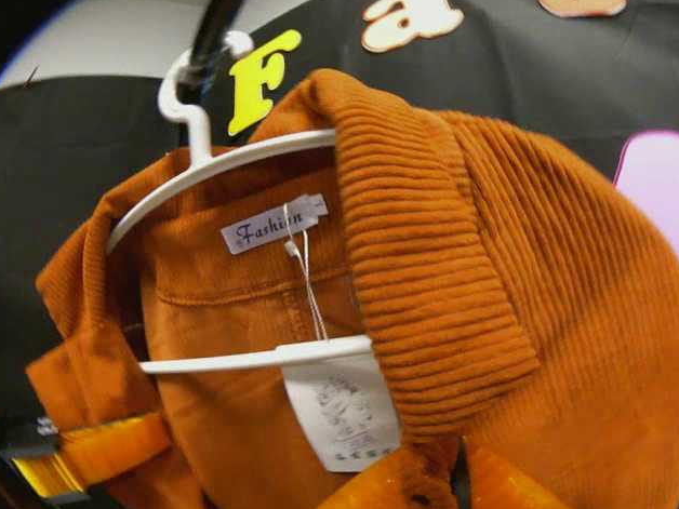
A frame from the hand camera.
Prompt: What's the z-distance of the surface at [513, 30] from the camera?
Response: 19.0 in.

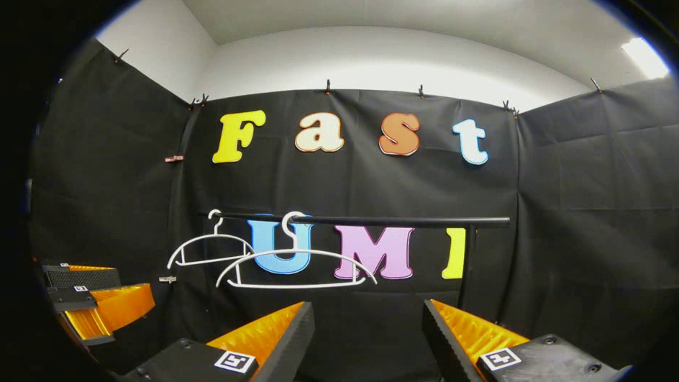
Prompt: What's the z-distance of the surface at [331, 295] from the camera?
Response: 36.2 in.

